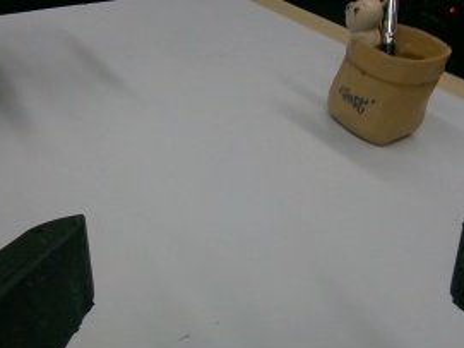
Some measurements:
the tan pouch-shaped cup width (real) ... 74mm
